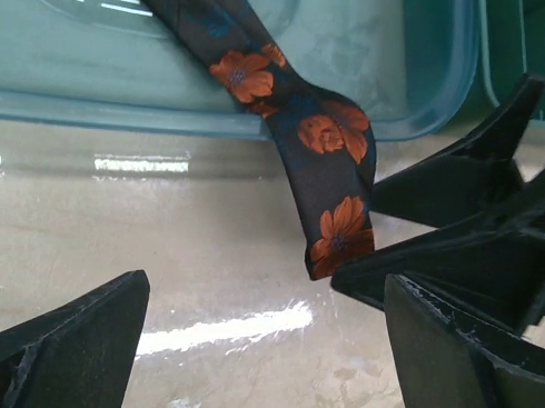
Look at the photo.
Input: from the fingertips, is the translucent teal container @ 38,37 under 40 cm away
Output: Yes.
Input: Lateral shift needed to align the end effector with the green divided tray @ 537,48 in cm?
Output: 22.1 cm right.
Input: How far does the arm still need to advance before the fingertips are even with the green divided tray @ 537,48 in cm?
Output: Approximately 26.4 cm.
